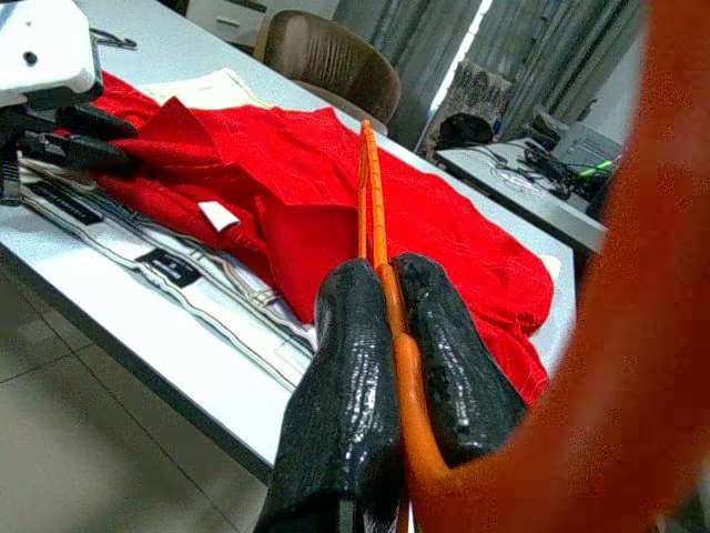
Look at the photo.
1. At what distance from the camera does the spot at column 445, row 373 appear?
around 6.1 cm
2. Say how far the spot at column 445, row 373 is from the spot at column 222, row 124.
around 48.6 cm
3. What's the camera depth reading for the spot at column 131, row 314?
around 26.1 cm
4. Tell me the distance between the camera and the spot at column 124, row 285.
around 27.4 cm
